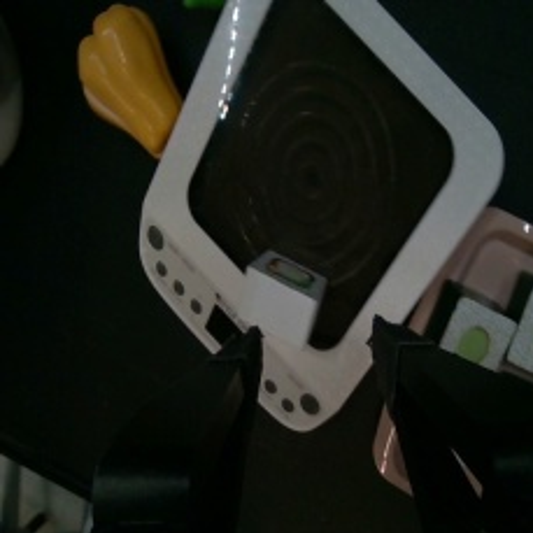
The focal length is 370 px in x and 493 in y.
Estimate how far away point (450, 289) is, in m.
0.215
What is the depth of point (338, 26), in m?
0.207
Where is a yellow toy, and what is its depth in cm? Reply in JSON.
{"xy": [131, 84], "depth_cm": 23.1}
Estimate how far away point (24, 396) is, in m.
0.361
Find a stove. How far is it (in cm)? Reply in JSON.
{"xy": [324, 199], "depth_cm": 22.9}
